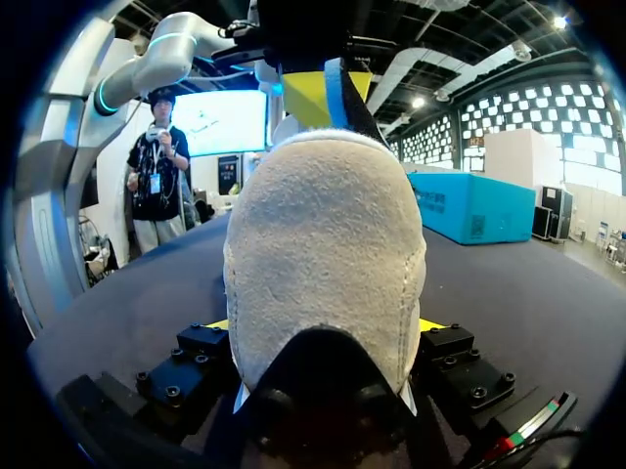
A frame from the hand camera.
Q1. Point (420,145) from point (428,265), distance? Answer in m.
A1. 7.628

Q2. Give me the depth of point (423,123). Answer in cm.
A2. 600.5

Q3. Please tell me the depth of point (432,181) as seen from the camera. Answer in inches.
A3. 17.3

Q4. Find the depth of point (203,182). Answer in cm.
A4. 352.0

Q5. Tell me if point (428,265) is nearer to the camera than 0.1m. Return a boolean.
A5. false

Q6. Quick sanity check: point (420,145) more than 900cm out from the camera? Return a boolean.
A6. false

